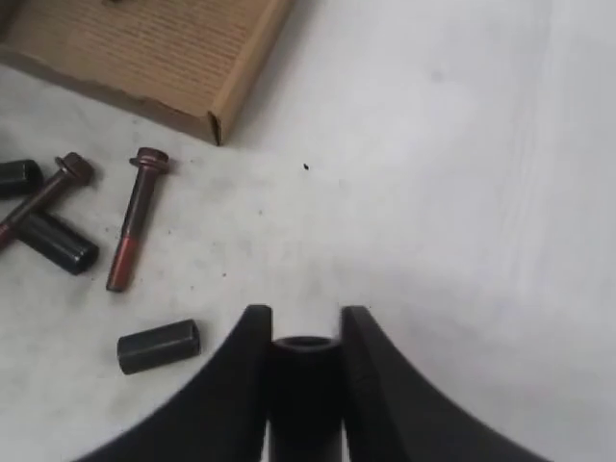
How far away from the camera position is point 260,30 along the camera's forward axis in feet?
0.741

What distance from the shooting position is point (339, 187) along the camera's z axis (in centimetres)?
25.0

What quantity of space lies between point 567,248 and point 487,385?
8.3cm

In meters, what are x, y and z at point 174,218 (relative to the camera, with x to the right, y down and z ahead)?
(-0.068, 0.004, 0.241)

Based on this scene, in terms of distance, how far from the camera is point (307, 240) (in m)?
0.242

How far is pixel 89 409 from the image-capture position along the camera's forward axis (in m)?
0.217

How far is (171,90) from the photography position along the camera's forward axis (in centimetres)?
25.7

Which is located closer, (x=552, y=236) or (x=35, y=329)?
(x=35, y=329)

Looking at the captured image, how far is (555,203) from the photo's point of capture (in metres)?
0.255

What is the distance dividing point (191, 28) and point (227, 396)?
0.238 metres

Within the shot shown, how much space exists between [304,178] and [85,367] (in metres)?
0.139

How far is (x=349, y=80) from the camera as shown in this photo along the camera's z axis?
0.267 metres

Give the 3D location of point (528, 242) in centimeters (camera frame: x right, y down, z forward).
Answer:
(11.5, 1.7, 24.9)

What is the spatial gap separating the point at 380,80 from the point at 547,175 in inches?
4.11

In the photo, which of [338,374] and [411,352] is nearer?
[338,374]

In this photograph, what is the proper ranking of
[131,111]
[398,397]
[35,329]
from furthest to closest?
[131,111]
[35,329]
[398,397]

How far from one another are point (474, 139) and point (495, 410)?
0.456 feet

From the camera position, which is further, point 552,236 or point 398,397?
point 552,236

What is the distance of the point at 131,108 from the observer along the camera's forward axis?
246mm

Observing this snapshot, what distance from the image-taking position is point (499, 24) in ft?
0.921

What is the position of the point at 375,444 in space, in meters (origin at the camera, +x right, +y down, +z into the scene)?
(0.011, 0.037, 0.076)

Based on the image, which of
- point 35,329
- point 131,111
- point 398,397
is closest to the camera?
point 398,397

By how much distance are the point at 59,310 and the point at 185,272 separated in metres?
0.060
